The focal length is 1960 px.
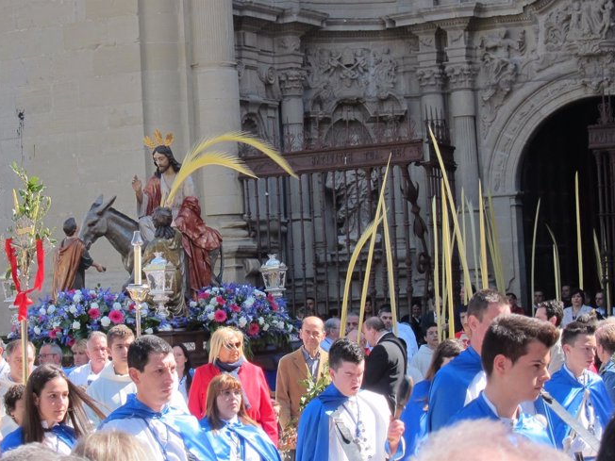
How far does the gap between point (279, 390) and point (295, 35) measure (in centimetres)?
1684

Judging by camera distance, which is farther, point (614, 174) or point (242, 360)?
point (614, 174)

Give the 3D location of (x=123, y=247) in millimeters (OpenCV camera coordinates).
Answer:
(-1841, 169, 19537)

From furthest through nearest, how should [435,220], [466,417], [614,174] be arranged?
[614,174] > [435,220] > [466,417]

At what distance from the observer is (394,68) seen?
99.8 ft

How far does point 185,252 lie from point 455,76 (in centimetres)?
1172

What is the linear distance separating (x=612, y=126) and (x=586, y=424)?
1261 centimetres

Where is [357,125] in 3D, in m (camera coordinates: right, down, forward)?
(0.78, -1.62, 30.21)

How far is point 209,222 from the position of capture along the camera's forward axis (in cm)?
2542

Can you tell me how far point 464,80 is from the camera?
2963 centimetres

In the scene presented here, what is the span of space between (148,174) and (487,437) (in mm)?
22020

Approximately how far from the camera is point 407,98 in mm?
30370

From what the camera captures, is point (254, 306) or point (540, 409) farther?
point (254, 306)

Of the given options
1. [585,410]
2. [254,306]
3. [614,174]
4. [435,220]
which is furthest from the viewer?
[614,174]

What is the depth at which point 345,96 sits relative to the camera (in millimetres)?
30012

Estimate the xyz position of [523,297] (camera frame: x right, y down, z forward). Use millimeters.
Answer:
(3230, 999, 29207)

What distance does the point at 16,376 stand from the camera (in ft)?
41.4

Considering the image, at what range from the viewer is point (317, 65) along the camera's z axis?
30.2 metres

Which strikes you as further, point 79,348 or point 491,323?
point 79,348

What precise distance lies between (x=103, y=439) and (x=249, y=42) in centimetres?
2393

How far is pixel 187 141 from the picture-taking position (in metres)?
25.3

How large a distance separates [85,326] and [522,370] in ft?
37.1

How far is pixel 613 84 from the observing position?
28156 mm
